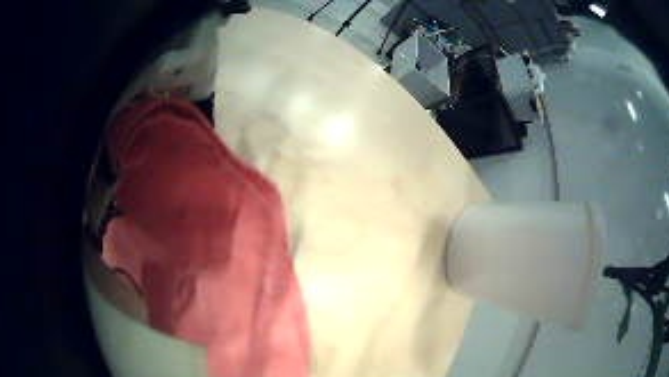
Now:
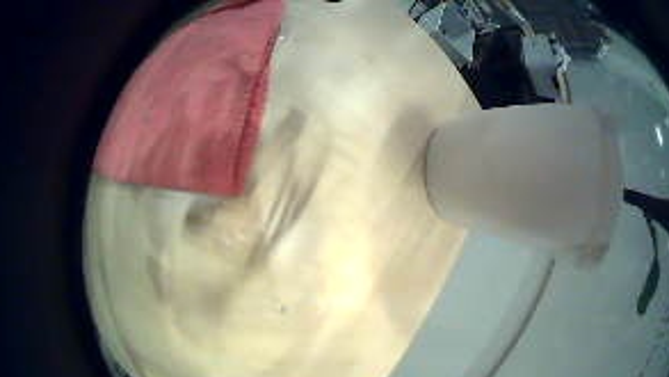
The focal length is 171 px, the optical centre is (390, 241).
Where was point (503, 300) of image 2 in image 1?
[509, 324]
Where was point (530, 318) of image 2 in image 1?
[535, 336]
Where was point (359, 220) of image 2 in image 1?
[403, 326]
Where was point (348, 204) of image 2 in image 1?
[396, 319]
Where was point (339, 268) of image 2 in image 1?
[391, 360]
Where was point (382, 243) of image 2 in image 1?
[418, 332]
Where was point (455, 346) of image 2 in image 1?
[472, 371]
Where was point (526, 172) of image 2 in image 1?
[527, 287]
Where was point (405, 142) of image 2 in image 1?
[430, 255]
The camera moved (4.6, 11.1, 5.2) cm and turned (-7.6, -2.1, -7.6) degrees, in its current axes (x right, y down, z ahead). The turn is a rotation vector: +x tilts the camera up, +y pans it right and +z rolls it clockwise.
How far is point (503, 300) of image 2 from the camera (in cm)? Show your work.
Match in image 1: (509, 324)
Lens distortion: too large to triangulate
Estimated depth ≈ 57.5 cm
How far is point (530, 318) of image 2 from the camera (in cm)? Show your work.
Match in image 1: (535, 336)
Lens distortion: too large to triangulate
Estimated depth ≈ 48.0 cm
